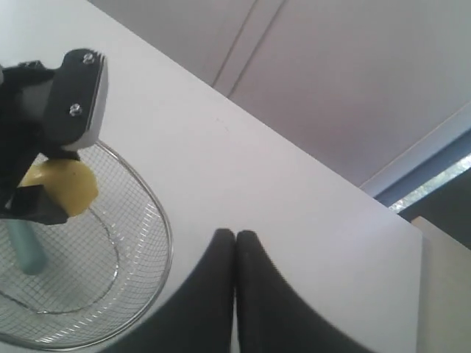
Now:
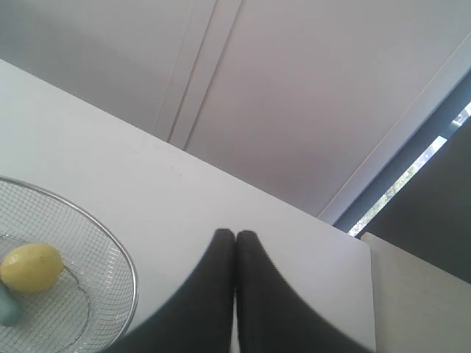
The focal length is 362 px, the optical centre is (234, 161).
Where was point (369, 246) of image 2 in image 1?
[421, 233]
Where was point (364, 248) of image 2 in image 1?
[416, 235]
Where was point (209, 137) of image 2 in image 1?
[257, 85]
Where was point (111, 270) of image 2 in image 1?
[145, 227]
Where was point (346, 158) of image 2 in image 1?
[408, 128]
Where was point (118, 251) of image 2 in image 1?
[154, 208]
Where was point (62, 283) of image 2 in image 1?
[93, 233]
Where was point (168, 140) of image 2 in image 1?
[214, 83]
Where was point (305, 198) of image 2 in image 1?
[350, 164]
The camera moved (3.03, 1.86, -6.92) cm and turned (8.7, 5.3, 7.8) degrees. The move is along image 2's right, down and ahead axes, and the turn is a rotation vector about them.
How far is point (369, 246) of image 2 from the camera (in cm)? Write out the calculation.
Same point in image 1: (421, 233)
Lens distortion: small
Without the rotation = (421, 233) rotated by (-8.7, -5.3, -7.8) degrees = (398, 264)
Disparity in x = 398 - 369 = 29 px
Pixels from centre = 398 - 234 = 164 px
Depth = (focal length * move right - pixels from centre * move ahead) / disparity = (362 * 3.03 - 164 * (-6.92)) / 29 = (1096.86 - (-1134.88)) / 29 = 2231.74 / 29 = 77.0 cm
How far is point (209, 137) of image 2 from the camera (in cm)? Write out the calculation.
Same point in image 1: (257, 85)
Lens distortion: small
Without the rotation = (257, 85) rotated by (-8.7, -5.3, -7.8) degrees = (217, 141)
Disparity in x = 217 - 209 = 8 px, too small to triangulate
Estimated depth: about 121.3 cm
